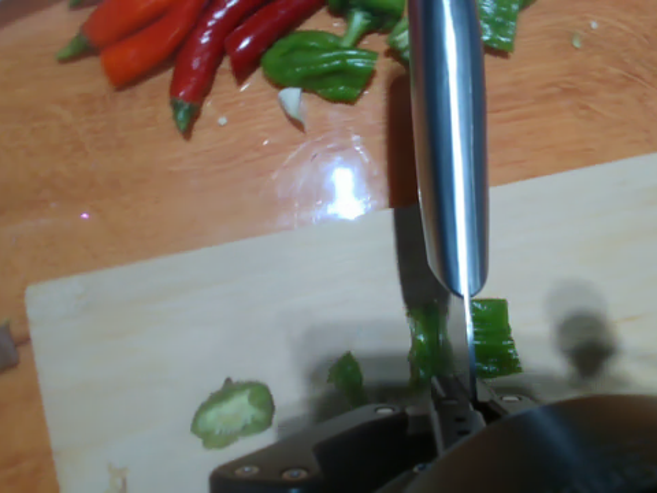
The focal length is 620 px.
Distance of the surface at (x=526, y=219) from the lens (inches)?
11.4 inches
Could you work out the distance between the surface at (x=353, y=358) and the surface at (x=238, y=201) (inches)?
3.8 inches
Between the surface at (x=526, y=219) and the surface at (x=530, y=181), how far is it (inches)?
0.7 inches
Roughly how far is the surface at (x=526, y=240) from the surface at (x=318, y=385) in the actual scene (inches)?
4.7 inches
distance from camera to the surface at (x=530, y=181) (inches)?
11.5 inches
From the camera, how far is the surface at (x=238, y=201) (inches)?
12.1 inches
In this picture, how far from the camera is the surface at (x=567, y=88) (inches)?
12.2 inches
From this vantage point, how far off is the surface at (x=318, y=385) (inches)?
11.2 inches
